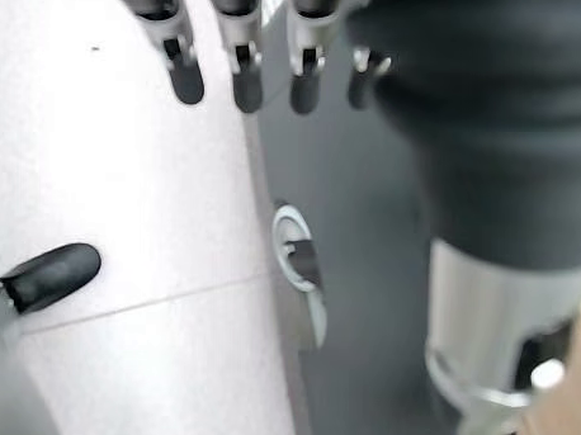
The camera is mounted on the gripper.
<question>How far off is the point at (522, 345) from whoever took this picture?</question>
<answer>8.9 cm</answer>
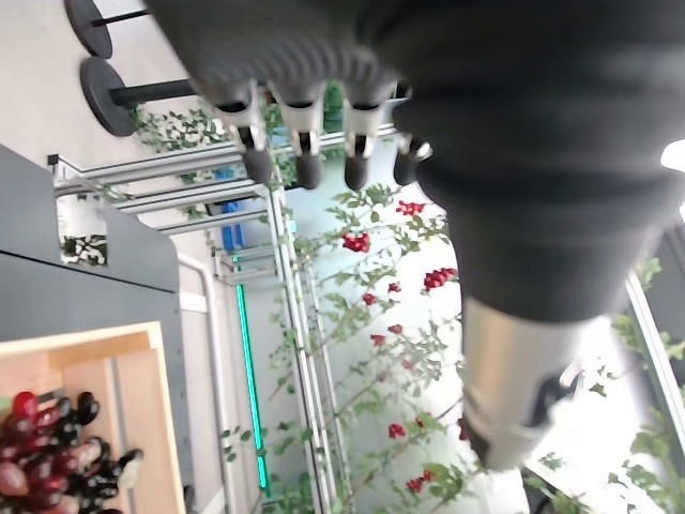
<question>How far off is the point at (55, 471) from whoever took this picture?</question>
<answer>27.6 cm</answer>
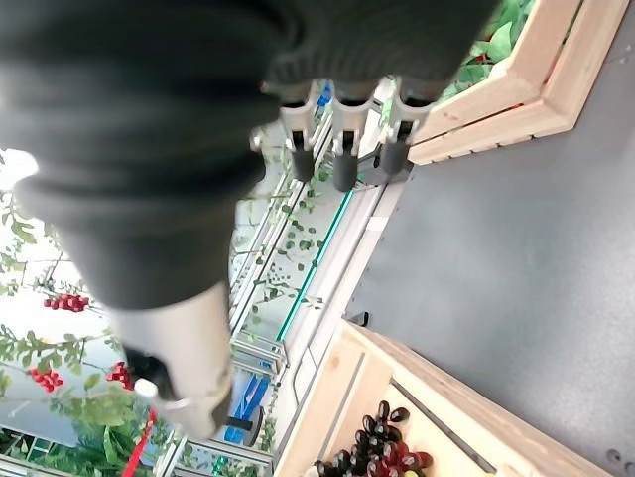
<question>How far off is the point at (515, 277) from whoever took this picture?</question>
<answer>37.3 cm</answer>
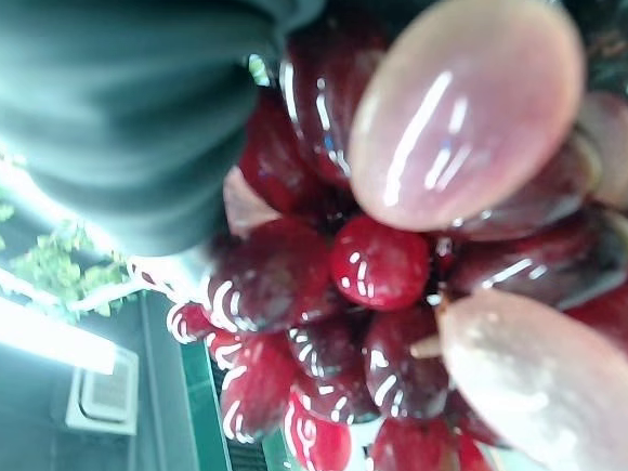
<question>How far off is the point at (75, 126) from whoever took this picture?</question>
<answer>5.6 cm</answer>
